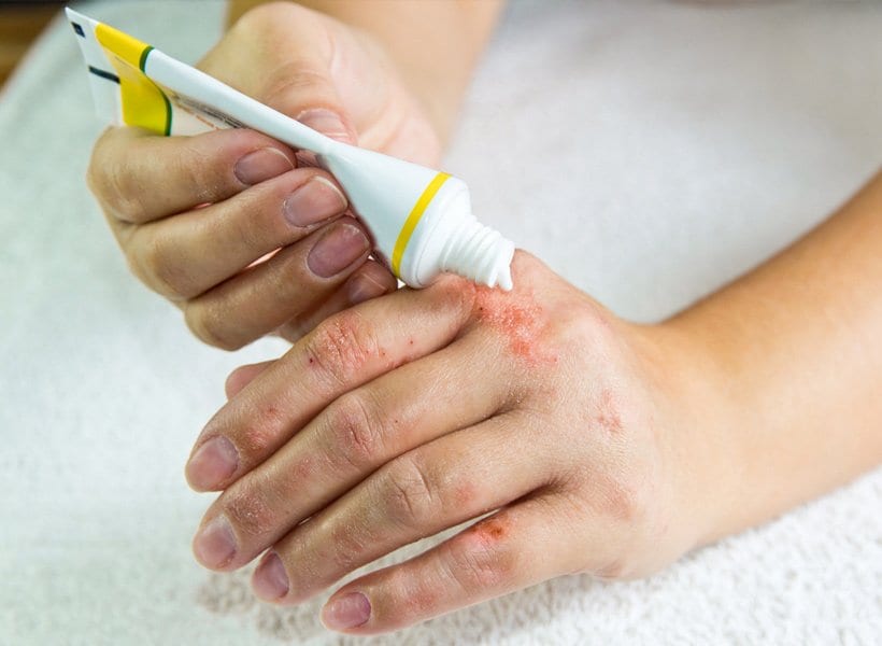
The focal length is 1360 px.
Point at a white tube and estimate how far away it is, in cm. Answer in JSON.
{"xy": [370, 180], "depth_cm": 33.0}
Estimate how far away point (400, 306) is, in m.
0.350
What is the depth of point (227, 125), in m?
0.352
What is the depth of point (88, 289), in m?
0.480
